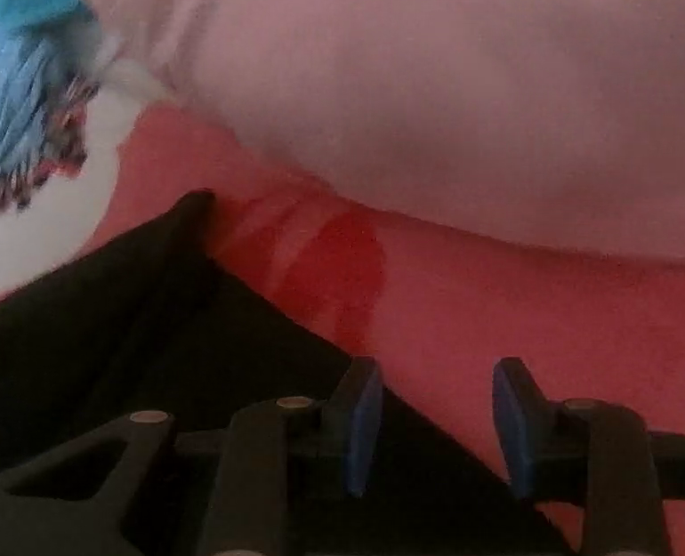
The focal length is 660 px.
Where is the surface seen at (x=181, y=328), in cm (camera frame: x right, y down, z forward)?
(-6.6, 2.1, 26.7)

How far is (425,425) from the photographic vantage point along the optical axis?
0.693 feet

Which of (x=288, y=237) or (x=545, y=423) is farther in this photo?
(x=288, y=237)

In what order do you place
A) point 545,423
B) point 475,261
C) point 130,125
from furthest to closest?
1. point 130,125
2. point 475,261
3. point 545,423

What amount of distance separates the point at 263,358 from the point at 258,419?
0.152 metres

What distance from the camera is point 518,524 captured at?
0.601 feet

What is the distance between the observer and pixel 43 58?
0.396m

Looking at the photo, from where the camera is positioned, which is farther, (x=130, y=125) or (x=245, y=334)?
(x=130, y=125)

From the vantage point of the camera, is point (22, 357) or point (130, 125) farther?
point (130, 125)

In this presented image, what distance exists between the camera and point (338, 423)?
0.329 feet

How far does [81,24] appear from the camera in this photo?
1.281 feet

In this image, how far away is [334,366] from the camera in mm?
235

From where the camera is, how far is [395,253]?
25.3cm

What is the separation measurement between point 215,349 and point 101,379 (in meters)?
0.051

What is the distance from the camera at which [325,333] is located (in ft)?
0.804

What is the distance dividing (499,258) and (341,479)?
0.157 metres

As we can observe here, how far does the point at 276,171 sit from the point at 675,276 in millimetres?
177

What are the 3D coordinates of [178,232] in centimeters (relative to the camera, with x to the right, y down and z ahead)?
(-7.1, -1.9, 28.0)

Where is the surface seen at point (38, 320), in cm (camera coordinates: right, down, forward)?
(-13.6, 2.1, 27.5)

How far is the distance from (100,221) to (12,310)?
68 mm

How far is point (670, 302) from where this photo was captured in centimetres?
20.1

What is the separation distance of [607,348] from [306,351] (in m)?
0.106

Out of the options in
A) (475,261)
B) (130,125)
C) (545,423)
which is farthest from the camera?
(130,125)
